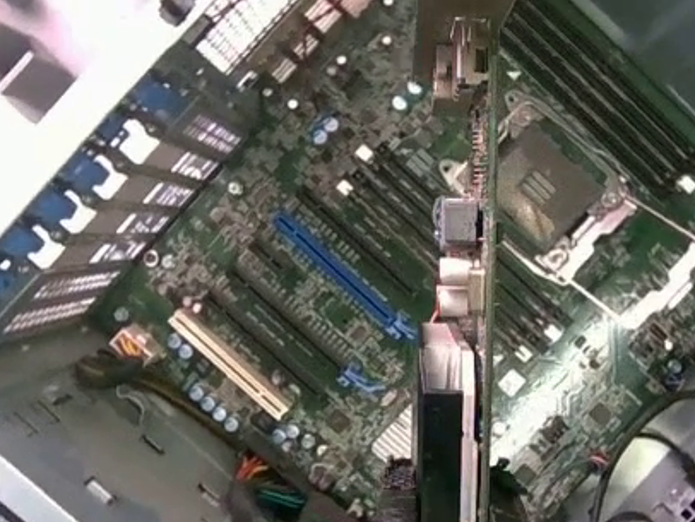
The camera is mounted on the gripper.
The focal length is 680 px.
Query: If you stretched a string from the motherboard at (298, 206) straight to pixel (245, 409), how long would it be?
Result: 12.5 cm
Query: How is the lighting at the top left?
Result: Very bright, overexposed
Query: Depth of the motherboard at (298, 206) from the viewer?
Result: 40.0 cm
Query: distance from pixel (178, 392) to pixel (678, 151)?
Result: 32.7 cm
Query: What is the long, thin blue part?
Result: An expansion card slot
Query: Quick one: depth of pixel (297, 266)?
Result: 40.2 cm
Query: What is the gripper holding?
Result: Nothing that can be seen
